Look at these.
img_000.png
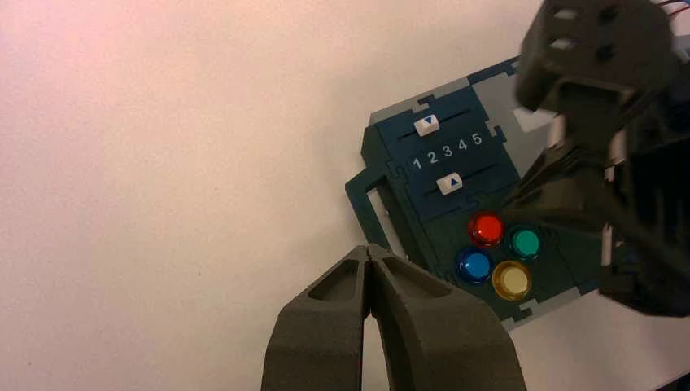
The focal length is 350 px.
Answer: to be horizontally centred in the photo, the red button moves left.
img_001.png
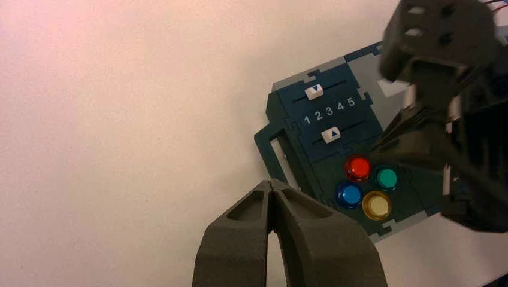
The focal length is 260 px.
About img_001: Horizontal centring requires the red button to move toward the left.
